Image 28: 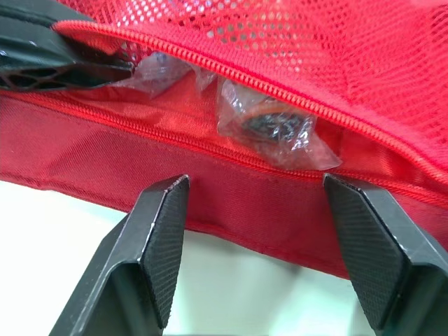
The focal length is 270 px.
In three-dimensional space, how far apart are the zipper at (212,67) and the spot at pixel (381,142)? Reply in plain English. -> Somewhere around 0.058 m.
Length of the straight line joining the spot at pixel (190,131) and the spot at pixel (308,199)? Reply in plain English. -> 0.053 m or so.
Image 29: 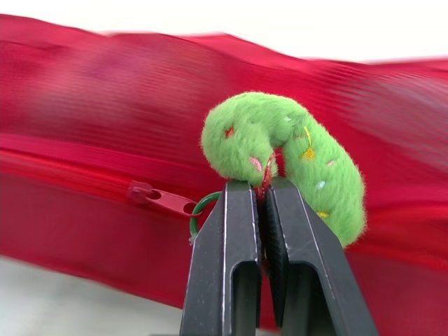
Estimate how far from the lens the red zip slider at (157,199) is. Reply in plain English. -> Around 0.109 m.
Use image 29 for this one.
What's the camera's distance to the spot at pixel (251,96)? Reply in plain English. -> The depth is 0.103 m.
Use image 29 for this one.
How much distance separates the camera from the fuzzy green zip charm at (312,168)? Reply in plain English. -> It's about 0.099 m away.
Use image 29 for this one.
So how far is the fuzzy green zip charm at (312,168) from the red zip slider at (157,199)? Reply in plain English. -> Around 0.061 m.
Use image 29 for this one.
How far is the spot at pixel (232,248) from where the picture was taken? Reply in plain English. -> It's roughly 0.060 m from the lens.
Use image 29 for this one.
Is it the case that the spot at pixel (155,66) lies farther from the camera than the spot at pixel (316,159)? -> yes
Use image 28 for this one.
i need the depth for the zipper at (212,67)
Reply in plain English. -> The camera is 0.078 m from the zipper at (212,67).
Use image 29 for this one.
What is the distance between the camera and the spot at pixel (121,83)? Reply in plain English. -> Its depth is about 0.165 m.
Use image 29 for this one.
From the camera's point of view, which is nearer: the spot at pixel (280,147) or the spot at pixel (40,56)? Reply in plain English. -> That's the spot at pixel (280,147).
